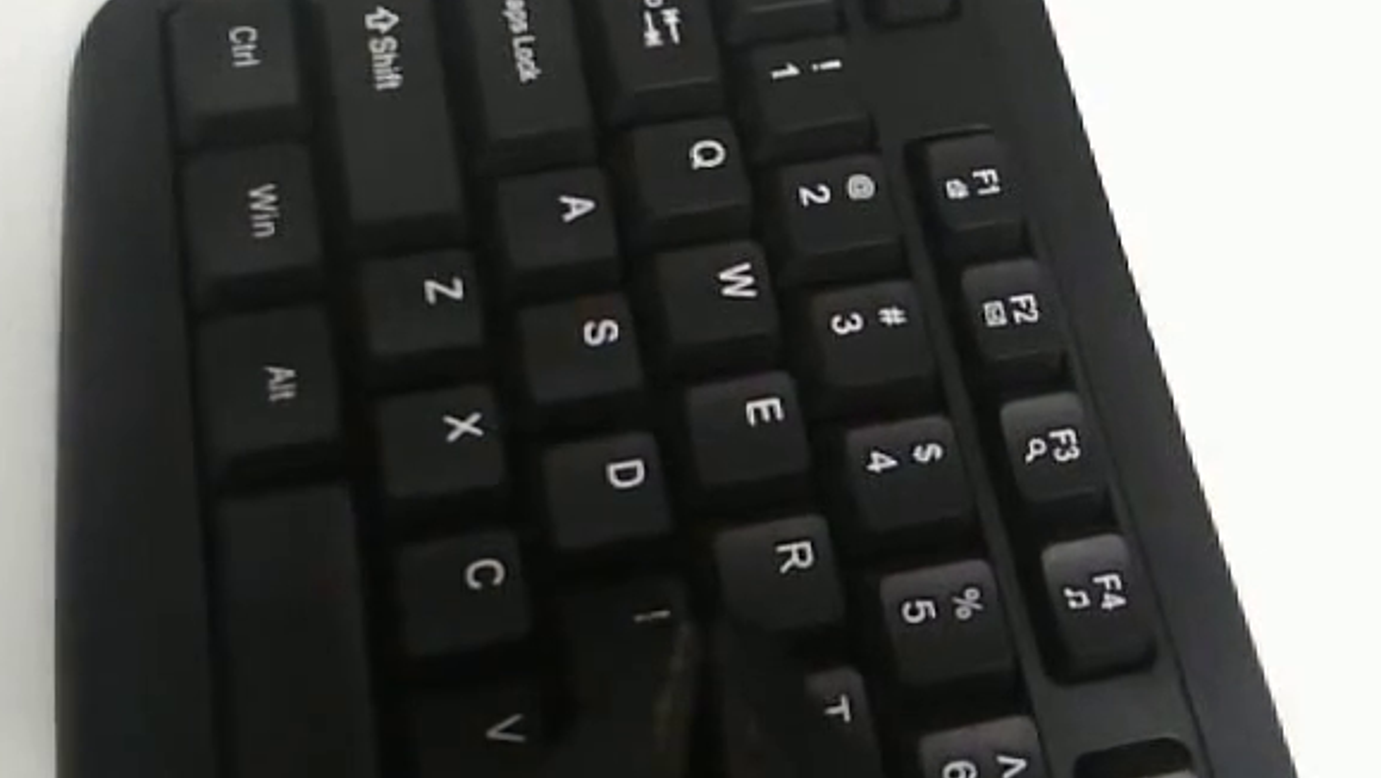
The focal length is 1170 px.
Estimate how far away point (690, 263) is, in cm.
15.4
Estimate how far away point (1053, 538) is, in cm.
14.6
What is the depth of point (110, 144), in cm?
15.8
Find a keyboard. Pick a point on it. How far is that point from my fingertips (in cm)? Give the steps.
Where the fingertips would meet: pixel (704, 768), depth ≈ 12.0 cm
Keyboard: pixel (475, 342), depth ≈ 14.9 cm
Ahead = object depth - fingertip depth = 14.9 - 12.0 = 2.9 cm
Right of the fingertips ≈ -2.9 cm
Down from the fingertips ≈ -4.6 cm
Straight-line distance = √(ahead² + right² + down²) = √(2.9² + (-2.9)² + (-4.6)²) = 6.2 cm
